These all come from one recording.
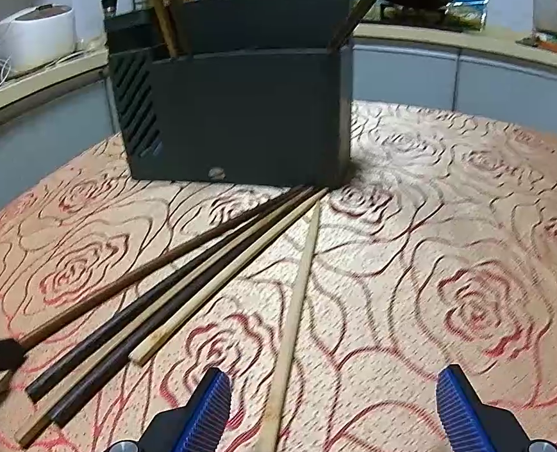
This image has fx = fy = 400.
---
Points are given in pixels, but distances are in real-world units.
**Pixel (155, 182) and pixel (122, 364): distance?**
21.8 centimeters

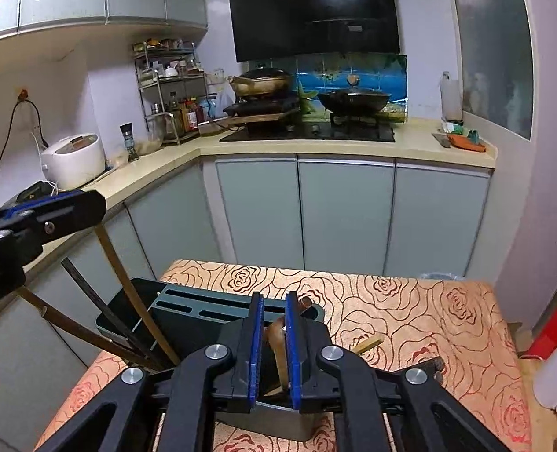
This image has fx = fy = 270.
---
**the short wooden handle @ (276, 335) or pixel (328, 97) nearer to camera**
the short wooden handle @ (276, 335)

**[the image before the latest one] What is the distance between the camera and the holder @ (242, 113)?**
30.3 centimeters

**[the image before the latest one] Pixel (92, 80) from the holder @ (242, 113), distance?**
75.0 centimeters

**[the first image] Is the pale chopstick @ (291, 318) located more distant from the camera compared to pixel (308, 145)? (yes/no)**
no

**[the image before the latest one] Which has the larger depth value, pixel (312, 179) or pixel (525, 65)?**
pixel (525, 65)

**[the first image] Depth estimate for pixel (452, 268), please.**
22.2 centimeters

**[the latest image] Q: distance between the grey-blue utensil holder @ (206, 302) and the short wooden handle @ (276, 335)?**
13.0 centimeters

